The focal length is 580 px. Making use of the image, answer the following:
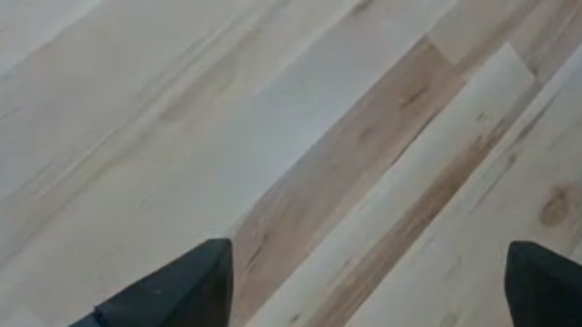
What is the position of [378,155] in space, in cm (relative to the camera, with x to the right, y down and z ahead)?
(5.4, -0.5, 35.9)

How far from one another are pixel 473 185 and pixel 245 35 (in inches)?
6.92

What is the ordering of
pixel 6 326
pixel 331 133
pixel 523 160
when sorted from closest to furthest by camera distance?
1. pixel 6 326
2. pixel 331 133
3. pixel 523 160

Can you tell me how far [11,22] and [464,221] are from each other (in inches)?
11.21

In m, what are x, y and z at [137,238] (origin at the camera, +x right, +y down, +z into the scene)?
(-0.080, 0.039, 0.308)

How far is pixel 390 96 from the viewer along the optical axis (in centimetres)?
36.6

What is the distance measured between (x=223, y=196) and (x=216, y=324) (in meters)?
0.232

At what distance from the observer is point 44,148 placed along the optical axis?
29.9 cm

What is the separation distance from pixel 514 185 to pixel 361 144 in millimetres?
117

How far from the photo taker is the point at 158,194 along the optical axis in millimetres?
314

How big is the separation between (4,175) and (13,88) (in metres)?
0.043

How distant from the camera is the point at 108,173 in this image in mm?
307

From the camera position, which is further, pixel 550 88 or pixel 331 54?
pixel 550 88

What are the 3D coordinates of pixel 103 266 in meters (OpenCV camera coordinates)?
(-0.095, 0.053, 0.301)

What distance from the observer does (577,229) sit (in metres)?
0.402

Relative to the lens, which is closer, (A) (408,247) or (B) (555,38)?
(A) (408,247)

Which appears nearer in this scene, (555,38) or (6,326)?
(6,326)

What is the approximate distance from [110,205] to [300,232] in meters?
0.105

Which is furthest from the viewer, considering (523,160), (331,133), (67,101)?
(523,160)

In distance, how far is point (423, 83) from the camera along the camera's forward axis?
375 millimetres

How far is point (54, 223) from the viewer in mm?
296

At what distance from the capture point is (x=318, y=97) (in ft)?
1.151

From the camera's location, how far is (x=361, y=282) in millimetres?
345
